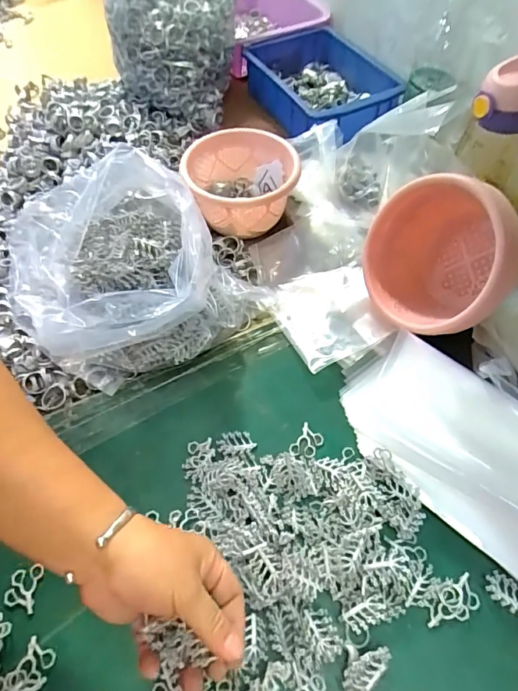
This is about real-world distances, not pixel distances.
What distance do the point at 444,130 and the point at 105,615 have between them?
70.4 cm

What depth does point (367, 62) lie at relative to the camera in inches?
28.33

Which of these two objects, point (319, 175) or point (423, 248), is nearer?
point (423, 248)

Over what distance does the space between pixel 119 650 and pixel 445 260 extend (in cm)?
48.6

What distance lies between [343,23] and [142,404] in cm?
68.7

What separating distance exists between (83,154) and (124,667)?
2.055 ft

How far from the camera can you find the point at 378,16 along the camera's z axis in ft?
2.16

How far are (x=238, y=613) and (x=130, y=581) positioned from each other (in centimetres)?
8.1

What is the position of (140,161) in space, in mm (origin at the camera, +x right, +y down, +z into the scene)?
(-114, -177, 421)

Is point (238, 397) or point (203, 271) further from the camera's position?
point (238, 397)

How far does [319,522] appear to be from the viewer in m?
0.38

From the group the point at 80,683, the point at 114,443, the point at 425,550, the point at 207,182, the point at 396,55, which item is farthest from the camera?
the point at 396,55

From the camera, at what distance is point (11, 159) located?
2.159 ft

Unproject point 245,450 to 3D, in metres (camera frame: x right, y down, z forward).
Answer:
(-0.013, 0.101, 0.423)

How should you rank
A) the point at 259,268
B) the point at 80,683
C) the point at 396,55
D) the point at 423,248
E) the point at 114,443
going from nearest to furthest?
1. the point at 80,683
2. the point at 114,443
3. the point at 423,248
4. the point at 259,268
5. the point at 396,55

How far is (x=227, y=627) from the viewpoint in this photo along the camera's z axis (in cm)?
28.0

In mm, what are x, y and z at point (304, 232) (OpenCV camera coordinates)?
(58, -142, 555)

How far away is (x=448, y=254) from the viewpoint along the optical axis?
1.607 feet

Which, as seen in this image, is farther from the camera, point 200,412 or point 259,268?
point 259,268

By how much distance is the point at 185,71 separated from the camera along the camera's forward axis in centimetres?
68.0

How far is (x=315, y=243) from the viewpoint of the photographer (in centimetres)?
55.1

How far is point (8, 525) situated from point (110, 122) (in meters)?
0.62

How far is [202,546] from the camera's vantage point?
30.3 cm
